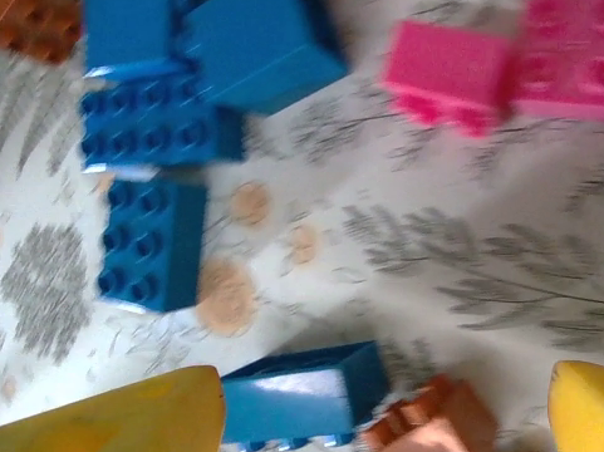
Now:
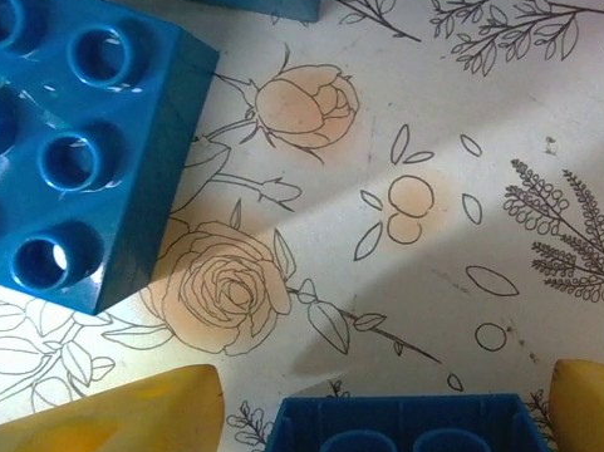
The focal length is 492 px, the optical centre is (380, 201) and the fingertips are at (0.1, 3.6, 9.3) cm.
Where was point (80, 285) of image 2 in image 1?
[154, 299]
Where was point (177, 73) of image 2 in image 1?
[184, 202]
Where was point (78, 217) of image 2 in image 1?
[150, 271]
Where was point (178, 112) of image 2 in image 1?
[190, 220]
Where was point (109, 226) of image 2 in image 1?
[161, 273]
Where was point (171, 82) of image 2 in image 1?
[181, 207]
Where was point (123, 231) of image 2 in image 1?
[168, 275]
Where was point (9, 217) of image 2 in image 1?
[127, 275]
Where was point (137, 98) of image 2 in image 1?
[164, 217]
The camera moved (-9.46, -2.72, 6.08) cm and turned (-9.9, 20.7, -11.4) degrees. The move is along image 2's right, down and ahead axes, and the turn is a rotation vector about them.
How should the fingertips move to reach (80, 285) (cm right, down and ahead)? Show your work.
In image 1: (154, 299)
Lens distortion: small
Corrected for the turn = (154, 299) rotated by (9.9, -20.7, 11.4) degrees = (-124, 148)
Parallax in x = -124 - 80 = -204 px
Pixels from centre = -124 - 380 = -504 px
Depth = (focal length · move right - pixels from centre · move ahead) / parallax = (492 · (-9.46) - (-504) · 6.08) / (-204) = (-4654.32 - (-3064.32)) / (-204) = -1590 / (-204) = 7.8 cm
Right of the camera = (x - centre x) · depth / focal length = (80 - 380) · 7.8 / 492 = -4.8 cm
Down from the camera = (y - centre y) · depth / focal length = (285 - 201) · 7.8 / 492 = 1.3 cm
Offset = (right, down, depth) - fingertips = (-4.8, 1.3, 7.8) - (0.1, 3.6, 9.3) = (-4.9, -2.3, -1.5) cm
Between the fingers? no
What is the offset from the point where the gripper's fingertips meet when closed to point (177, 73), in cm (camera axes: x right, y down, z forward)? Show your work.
In image 1: (184, 202)
Lens distortion: small
Corrected for the turn = (184, 202) rotated by (9.9, -20.7, 11.4) degrees = (-63, 33)
Parallax in x = -63 - 177 = -240 px
Pixels from centre = -63 - 380 = -443 px
Depth = (focal length · move right - pixels from centre · move ahead) / parallax = (492 · (-9.46) - (-443) · 6.08) / (-240) = (-4654.32 - (-2693.44)) / (-240) = -1960.88 / (-240) = 8.2 cm
Right of the camera = (x - centre x) · depth / focal length = (177 - 380) · 8.2 / 492 = -3.4 cm
Down from the camera = (y - centre y) · depth / focal length = (73 - 201) · 8.2 / 492 = -2.1 cm
Offset = (right, down, depth) - fingertips = (-3.4, -2.1, 8.2) - (0.1, 3.6, 9.3) = (-3.5, -5.7, -1.1) cm
Between the fingers? no
